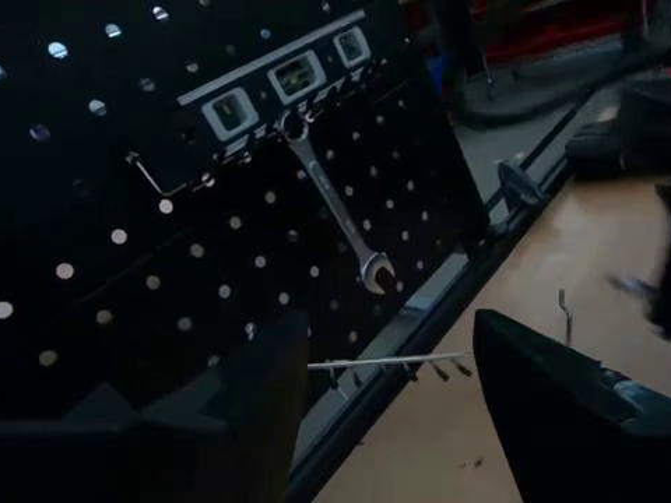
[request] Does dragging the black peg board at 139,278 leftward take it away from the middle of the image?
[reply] yes
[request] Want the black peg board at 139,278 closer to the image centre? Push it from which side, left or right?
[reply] left
